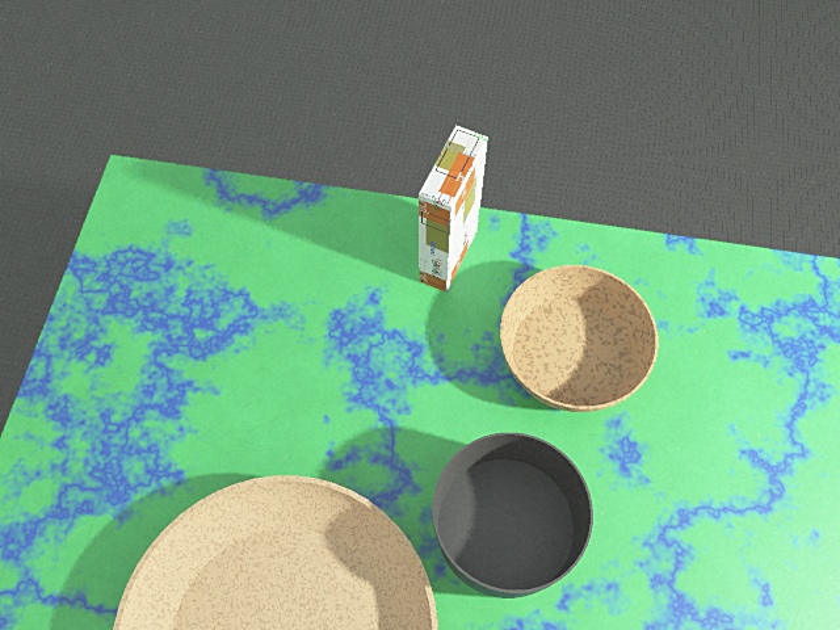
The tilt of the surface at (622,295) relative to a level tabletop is 76 deg.
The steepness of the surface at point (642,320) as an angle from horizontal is 76 deg.
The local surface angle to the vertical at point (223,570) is 90 deg.
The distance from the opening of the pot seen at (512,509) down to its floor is 2.4 inches.
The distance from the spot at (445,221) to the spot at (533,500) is 10.0 inches.
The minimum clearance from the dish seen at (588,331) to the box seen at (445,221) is 2.5 inches.
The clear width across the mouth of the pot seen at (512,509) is 4.9 inches.
